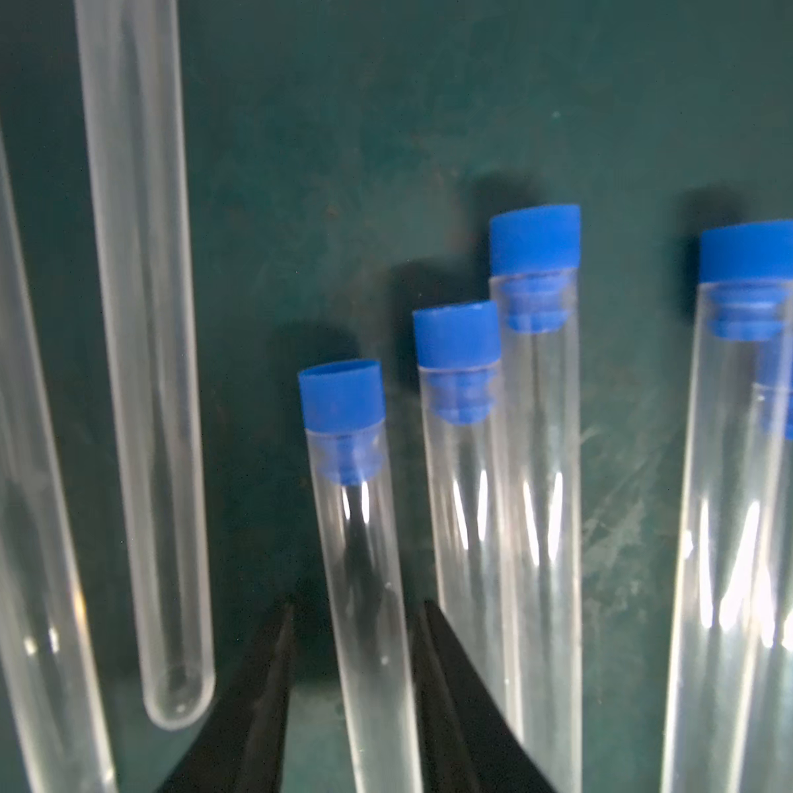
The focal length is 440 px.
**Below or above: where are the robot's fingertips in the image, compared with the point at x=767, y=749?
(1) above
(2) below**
1

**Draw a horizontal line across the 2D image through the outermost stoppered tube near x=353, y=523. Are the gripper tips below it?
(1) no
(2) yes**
2

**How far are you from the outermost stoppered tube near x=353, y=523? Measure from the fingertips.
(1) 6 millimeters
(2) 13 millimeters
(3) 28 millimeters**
3

